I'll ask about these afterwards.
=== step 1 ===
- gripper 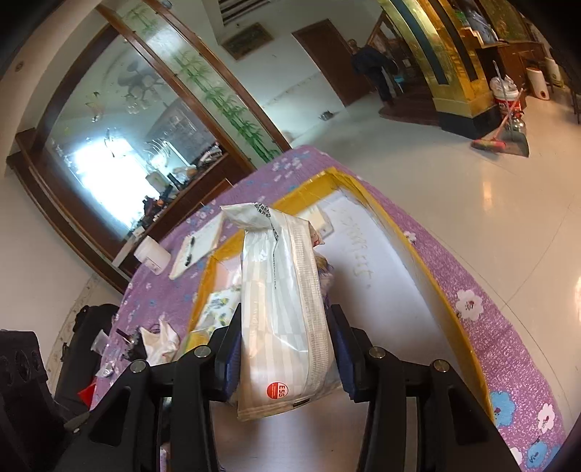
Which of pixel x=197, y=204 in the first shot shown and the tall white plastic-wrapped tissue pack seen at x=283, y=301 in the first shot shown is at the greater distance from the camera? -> Pixel x=197, y=204 in the first shot shown is further away.
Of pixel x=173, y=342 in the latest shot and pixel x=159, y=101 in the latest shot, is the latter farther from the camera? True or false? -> True
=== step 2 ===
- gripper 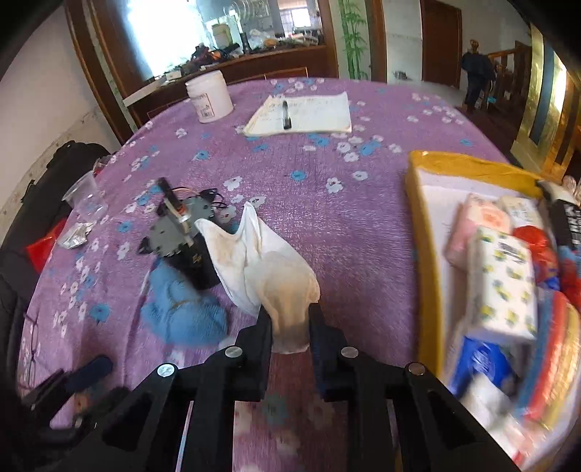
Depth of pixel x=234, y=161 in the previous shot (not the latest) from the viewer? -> About 1.163 meters from the camera.
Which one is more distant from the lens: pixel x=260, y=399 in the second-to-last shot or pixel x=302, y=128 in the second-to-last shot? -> Looks like pixel x=302, y=128 in the second-to-last shot.
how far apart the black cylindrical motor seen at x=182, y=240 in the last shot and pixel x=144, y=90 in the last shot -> Around 1.400 meters.
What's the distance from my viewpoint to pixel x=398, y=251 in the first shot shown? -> Its depth is about 0.164 meters.
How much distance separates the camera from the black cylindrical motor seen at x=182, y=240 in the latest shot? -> I'd estimate 0.139 meters.
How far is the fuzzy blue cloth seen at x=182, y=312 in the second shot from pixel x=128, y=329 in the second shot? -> 0.102 meters or so.
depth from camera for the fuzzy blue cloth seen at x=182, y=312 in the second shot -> 0.124 meters from the camera.
